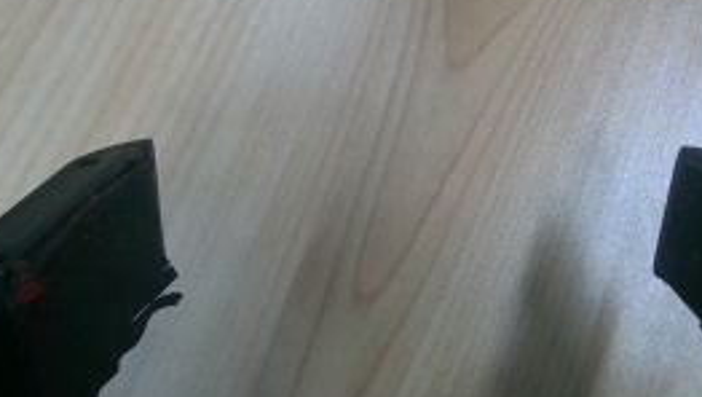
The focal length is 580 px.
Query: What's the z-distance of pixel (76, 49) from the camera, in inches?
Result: 5.9 in
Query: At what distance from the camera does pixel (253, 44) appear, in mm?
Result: 145 mm
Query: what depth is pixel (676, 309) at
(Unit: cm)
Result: 12.0 cm
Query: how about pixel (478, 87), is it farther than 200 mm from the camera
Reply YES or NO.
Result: NO
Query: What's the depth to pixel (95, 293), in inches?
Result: 2.7 in
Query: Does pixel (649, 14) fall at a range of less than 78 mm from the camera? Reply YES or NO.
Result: NO
